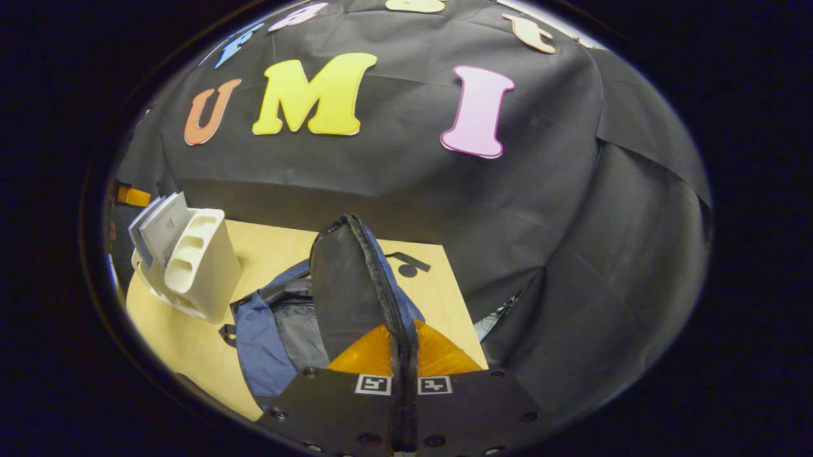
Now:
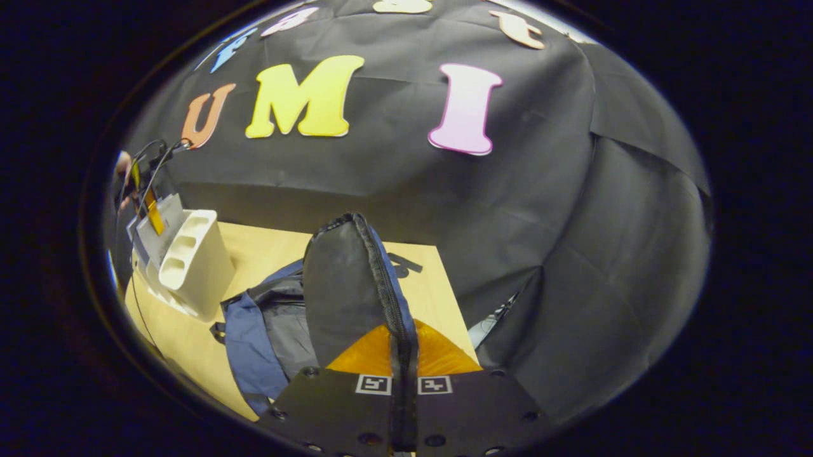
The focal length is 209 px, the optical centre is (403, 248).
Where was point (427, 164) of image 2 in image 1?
[438, 165]
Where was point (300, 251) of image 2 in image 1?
[307, 251]
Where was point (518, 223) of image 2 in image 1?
[523, 225]
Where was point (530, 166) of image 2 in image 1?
[537, 170]
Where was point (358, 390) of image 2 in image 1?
on the gripper
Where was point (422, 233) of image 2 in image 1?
[431, 233]
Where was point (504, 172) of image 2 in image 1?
[512, 175]
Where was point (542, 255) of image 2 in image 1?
[544, 256]
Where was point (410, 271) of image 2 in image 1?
[418, 271]
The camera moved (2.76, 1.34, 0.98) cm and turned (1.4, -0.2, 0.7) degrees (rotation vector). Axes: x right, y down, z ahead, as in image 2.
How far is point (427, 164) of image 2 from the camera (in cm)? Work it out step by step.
Same point in image 1: (438, 165)
Lens distortion: too large to triangulate
Depth ≈ 50.4 cm
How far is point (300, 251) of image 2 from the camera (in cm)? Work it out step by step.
Same point in image 1: (307, 251)
Lens distortion: too large to triangulate
Depth ≈ 60.3 cm
